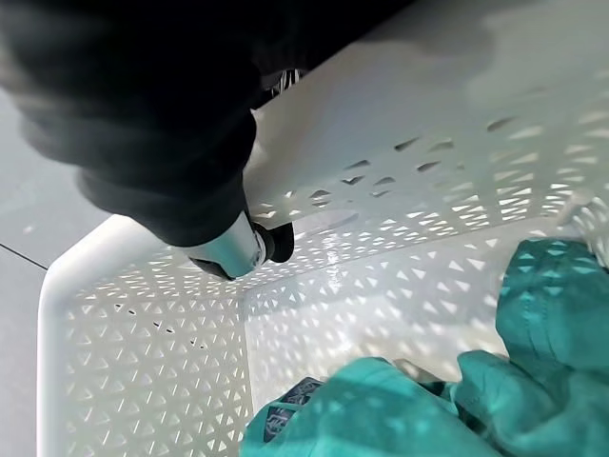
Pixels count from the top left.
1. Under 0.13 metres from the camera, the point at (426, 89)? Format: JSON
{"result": true}
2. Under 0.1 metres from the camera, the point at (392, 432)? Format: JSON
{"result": false}
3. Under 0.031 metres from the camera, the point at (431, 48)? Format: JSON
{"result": false}
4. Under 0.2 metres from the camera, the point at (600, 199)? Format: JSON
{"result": true}
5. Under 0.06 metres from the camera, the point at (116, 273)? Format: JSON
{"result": false}
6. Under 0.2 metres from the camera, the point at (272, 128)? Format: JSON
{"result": true}
